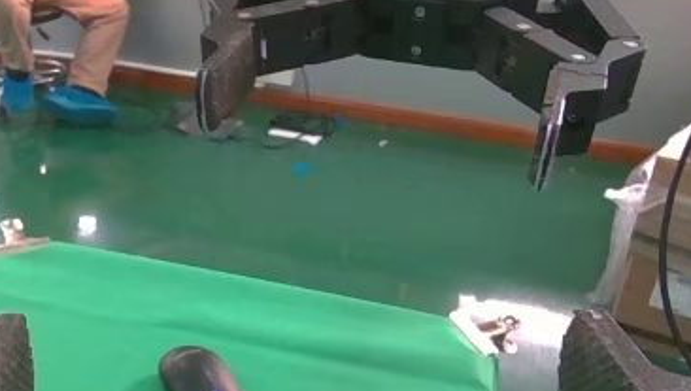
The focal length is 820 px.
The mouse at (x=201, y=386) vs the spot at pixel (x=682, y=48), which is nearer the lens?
the mouse at (x=201, y=386)
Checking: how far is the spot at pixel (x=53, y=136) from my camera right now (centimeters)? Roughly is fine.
320cm
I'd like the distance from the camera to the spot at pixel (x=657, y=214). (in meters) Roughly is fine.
1.99m
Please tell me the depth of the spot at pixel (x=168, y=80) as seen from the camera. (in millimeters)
3712mm
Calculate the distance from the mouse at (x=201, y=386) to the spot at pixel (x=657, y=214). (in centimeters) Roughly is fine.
153cm
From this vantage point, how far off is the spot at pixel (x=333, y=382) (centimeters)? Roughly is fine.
79cm
